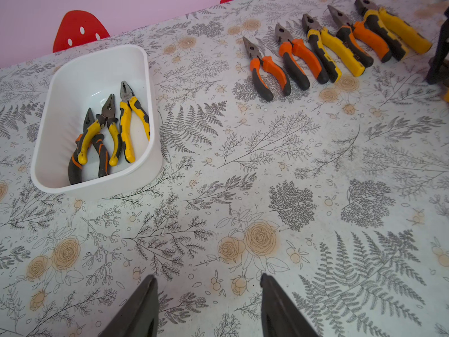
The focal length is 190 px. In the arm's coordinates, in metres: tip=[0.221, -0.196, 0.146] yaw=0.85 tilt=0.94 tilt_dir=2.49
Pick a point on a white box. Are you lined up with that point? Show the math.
White box: at (96, 57)
Where the gripper would land if lowered vertically: (226, 278)
Offset right in the image ≈ -0.202 m
Offset up in the image ≈ 0.307 m
Image right, in the arm's axes = (cos(yaw), sin(yaw)) = (cos(0.85), sin(0.85)) = (0.660, 0.751)
Image up, in the arm's axes = (-sin(yaw), cos(yaw)) = (-0.751, 0.660)
Move = offset right · image right + offset up · image up = -0.202 · (0.660, 0.751) + 0.307 · (-0.751, 0.660) = (-0.364, 0.051) m
New position = tip + move = (0.221, -0.196) + (-0.364, 0.051) = (-0.143, -0.145) m
Distance to move = √((-0.364)² + 0.051²) = 0.368 m
Lined up (within 0.02 m)? 0.368 ≥ 0.02, so no
